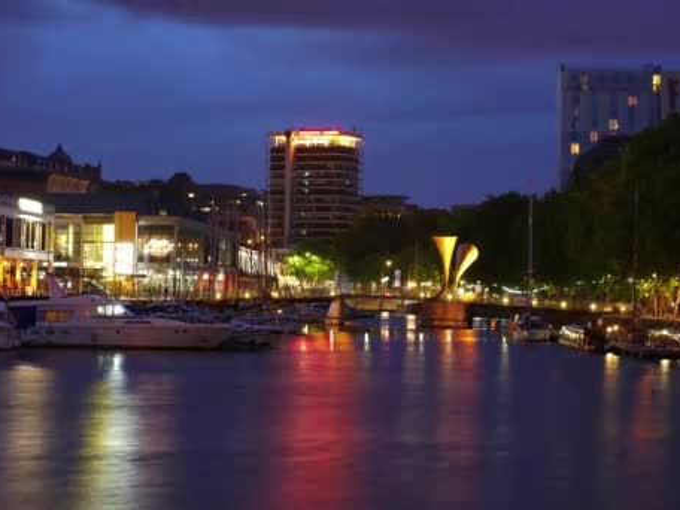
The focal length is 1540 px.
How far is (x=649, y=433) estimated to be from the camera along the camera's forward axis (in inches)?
2006

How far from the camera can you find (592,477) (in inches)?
1549

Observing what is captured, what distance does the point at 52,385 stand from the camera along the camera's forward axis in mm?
68989

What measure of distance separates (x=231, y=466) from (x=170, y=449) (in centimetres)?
370

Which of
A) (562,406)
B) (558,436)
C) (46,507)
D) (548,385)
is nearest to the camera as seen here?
(46,507)

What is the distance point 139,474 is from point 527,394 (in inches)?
1319

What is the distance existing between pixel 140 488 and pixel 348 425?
16227 millimetres

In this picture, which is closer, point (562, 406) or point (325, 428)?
point (325, 428)

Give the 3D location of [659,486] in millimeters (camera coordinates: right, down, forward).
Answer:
(7915, 5738, 38057)

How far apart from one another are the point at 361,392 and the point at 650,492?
1222 inches

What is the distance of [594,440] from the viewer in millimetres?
48307

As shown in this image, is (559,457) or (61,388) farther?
(61,388)

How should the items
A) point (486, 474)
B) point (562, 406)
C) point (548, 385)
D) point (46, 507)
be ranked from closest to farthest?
point (46, 507) < point (486, 474) < point (562, 406) < point (548, 385)

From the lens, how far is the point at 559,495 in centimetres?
3664

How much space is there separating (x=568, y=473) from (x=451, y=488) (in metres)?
4.59

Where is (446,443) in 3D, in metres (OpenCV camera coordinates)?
(3.24, 5.73, 46.75)

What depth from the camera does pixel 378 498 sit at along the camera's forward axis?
35.4m

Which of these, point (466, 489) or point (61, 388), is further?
point (61, 388)

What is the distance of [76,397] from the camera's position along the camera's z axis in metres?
62.4

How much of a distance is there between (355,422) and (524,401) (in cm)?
1383

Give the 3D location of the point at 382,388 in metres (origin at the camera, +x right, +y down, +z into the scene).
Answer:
(1.95, 6.13, 70.74)

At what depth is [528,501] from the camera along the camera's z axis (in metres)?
35.9

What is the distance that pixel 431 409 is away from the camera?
59784mm
